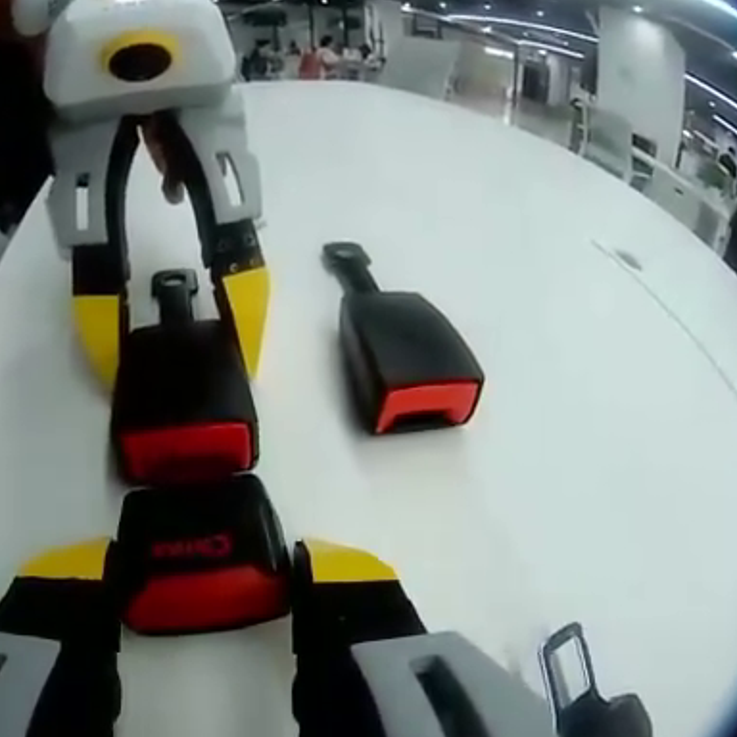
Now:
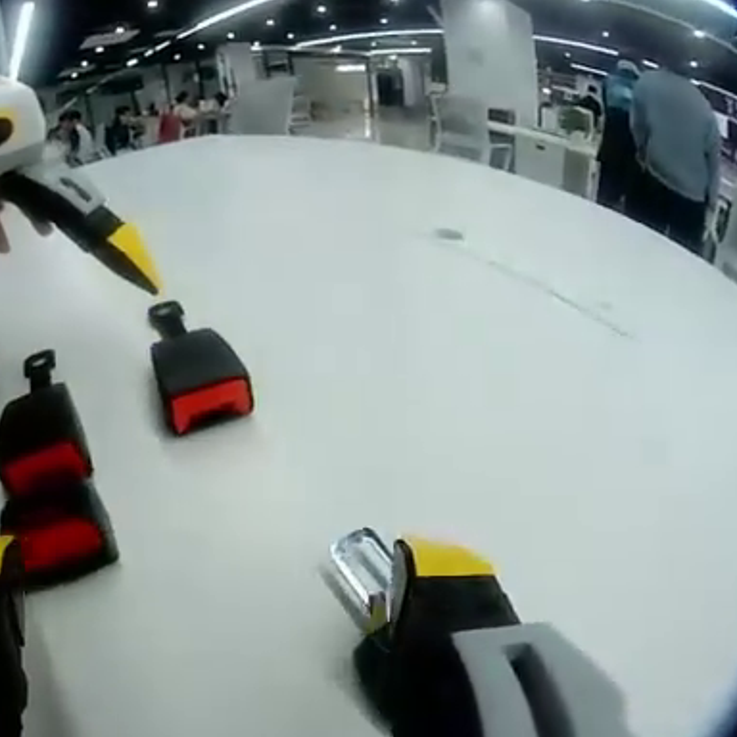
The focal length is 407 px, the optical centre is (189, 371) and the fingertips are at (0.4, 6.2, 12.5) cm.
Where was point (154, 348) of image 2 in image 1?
[346, 306]
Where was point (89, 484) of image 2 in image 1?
[255, 482]
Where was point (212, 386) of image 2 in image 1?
[438, 384]
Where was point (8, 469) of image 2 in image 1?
[132, 438]
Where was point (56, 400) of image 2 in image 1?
[205, 349]
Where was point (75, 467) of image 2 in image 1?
[237, 456]
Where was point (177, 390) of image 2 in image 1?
[395, 381]
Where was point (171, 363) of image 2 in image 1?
[380, 338]
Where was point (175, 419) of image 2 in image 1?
[380, 415]
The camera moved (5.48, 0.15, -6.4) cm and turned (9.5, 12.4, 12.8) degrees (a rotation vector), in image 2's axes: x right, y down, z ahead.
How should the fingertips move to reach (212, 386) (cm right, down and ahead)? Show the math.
Match in image 1: (438, 384)
Lens distortion: too large to triangulate
Depth ≈ 22.1 cm
Right of the camera = (x - centre x) · depth / focal length = (212 - 189) · 22.1 / 407 = 1.2 cm
Down from the camera = (y - centre y) · depth / focal length = (386 - 371) · 22.1 / 407 = 0.8 cm
Offset = (right, down, depth) - fingertips = (1.2, 0.8, 22.1) - (0.4, 6.2, 12.5) = (0.8, -5.4, 9.6) cm
If I closed now, would that point be between the fingertips? no
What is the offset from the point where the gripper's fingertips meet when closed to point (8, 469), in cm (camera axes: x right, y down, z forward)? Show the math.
Match in image 1: (132, 438)
Lens distortion: too large to triangulate
Depth ≈ 18.8 cm
Right of the camera ≈ -9.2 cm
Down from the camera ≈ 5.0 cm
Offset = (right, down, depth) - fingertips = (-9.2, 5.0, 18.8) - (0.4, 6.2, 12.5) = (-9.6, -1.2, 6.3) cm
If I closed now, would that point be between the fingertips? no
